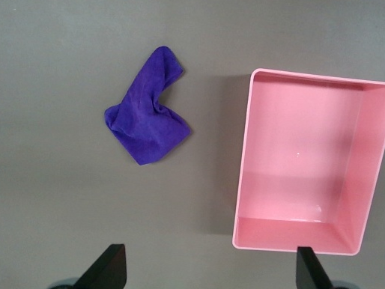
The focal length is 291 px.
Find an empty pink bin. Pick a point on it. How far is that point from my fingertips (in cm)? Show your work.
Where the fingertips would meet: at (214, 252), depth ≈ 16.4 cm
Empty pink bin: at (291, 243), depth ≈ 55.1 cm
Forward = object depth - fingertip depth = 55.1 - 16.4 = 38.7 cm
Right of the fingertips ≈ 12.1 cm
Down from the fingertips ≈ 12.6 cm
Distance = √(forward² + right² + down²) = √(38.7² + 12.1² + 12.6²) = 42.5 cm
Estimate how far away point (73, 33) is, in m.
0.515
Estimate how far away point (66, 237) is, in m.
0.626
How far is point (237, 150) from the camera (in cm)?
58.4
